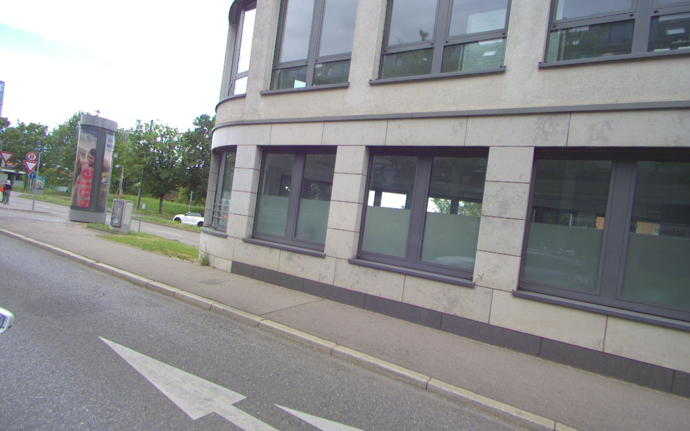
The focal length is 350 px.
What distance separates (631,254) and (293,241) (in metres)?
5.46

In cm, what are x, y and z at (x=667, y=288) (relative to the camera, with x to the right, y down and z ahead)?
(393, 75, 434)

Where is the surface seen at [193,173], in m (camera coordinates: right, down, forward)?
(-19.00, -6.15, 44.00)

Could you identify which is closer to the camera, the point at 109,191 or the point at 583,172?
the point at 583,172

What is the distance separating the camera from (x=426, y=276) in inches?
221

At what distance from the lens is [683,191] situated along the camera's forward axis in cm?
690

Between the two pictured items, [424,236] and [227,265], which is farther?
[227,265]

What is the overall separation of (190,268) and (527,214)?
6.78 metres

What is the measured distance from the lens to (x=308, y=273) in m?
6.76

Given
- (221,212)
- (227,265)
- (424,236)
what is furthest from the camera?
(221,212)

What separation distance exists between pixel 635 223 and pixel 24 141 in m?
65.7

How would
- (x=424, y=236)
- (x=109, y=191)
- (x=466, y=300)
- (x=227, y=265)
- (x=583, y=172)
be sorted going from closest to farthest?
1. (x=466, y=300)
2. (x=424, y=236)
3. (x=583, y=172)
4. (x=227, y=265)
5. (x=109, y=191)

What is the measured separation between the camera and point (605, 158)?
471cm

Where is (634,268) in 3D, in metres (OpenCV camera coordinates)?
(3.66, 0.53, 4.51)

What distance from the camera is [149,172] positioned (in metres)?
40.8

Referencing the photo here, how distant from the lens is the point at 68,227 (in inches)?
518

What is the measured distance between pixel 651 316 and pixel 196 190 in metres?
48.7

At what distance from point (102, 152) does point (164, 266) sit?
12354mm

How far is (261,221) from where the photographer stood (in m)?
7.97

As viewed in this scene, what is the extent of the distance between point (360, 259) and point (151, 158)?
39.4 meters

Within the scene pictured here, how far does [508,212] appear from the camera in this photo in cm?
507

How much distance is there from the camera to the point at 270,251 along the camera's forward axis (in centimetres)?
730
